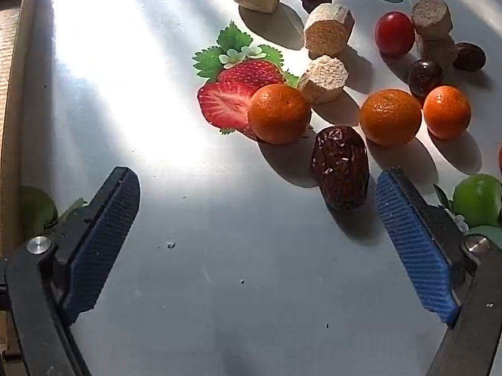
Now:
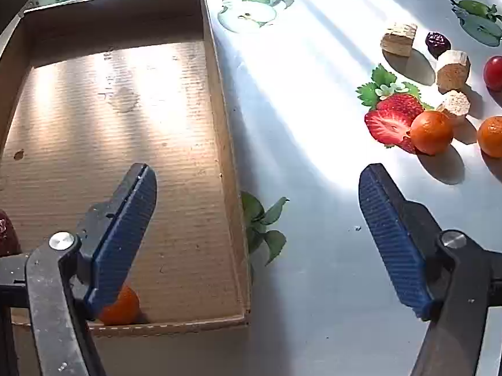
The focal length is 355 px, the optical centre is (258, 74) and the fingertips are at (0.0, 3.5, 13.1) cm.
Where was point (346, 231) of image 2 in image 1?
[155, 248]
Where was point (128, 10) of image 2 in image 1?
out of view
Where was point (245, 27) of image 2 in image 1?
out of view
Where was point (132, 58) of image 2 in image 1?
out of view
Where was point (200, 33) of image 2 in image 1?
out of view
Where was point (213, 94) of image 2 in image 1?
[14, 69]
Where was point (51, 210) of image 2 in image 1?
out of view
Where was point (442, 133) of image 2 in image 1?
[291, 114]
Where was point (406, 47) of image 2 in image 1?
[267, 1]
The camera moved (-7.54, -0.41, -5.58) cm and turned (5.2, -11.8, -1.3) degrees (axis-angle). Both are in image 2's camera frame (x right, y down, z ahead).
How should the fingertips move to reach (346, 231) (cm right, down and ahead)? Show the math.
In image 1: (155, 248)
Lens distortion: too large to triangulate
Depth by eye ~ 20.2 cm
Right of the camera ~ 5.5 cm
Down from the camera ~ 9.9 cm
Offset = (right, down, depth) - fingertips = (5.5, 9.9, 20.2) - (0.0, 3.5, 13.1) = (5.5, 6.4, 7.1) cm
Between the fingers? no
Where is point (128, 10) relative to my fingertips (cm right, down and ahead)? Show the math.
In image 1: out of view, so can't triangulate
Depth by eye ~ 34.1 cm
Right of the camera ~ -13.3 cm
Down from the camera ~ -6.6 cm
Offset = (right, down, depth) - fingertips = (-13.3, -6.6, 34.1) - (0.0, 3.5, 13.1) = (-13.3, -10.1, 21.0) cm
Between the fingers? no
